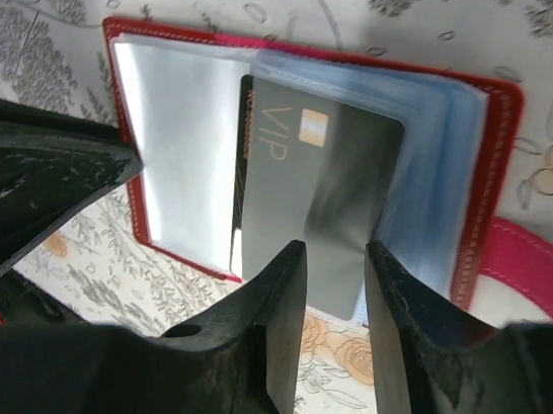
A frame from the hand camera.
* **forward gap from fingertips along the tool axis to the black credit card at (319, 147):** 2.2cm
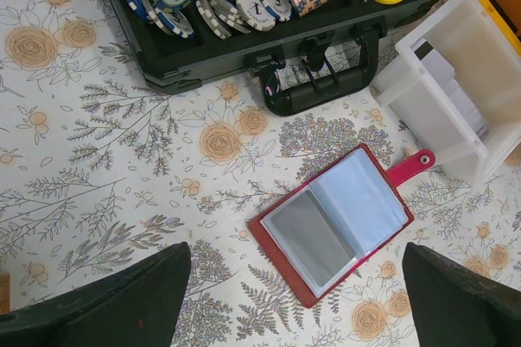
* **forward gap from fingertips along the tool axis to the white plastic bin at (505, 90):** 29.2cm
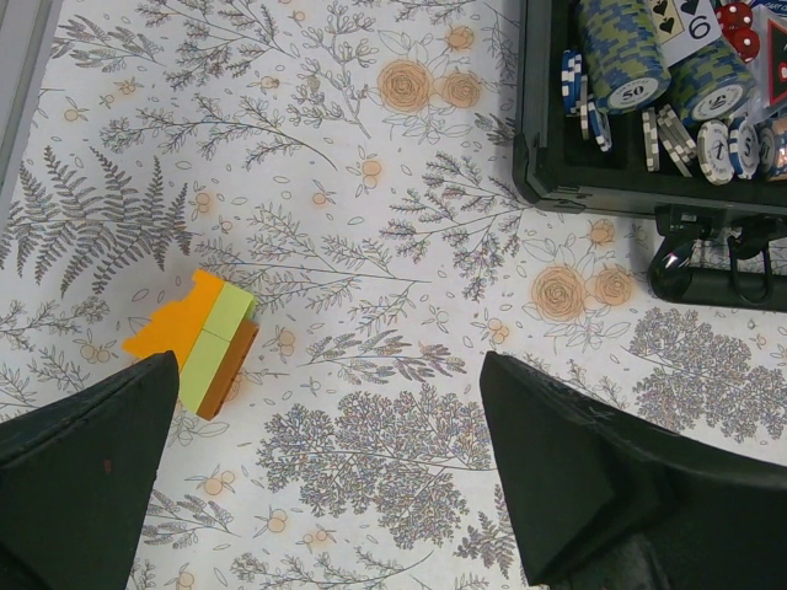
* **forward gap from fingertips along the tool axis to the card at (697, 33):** 23.3cm
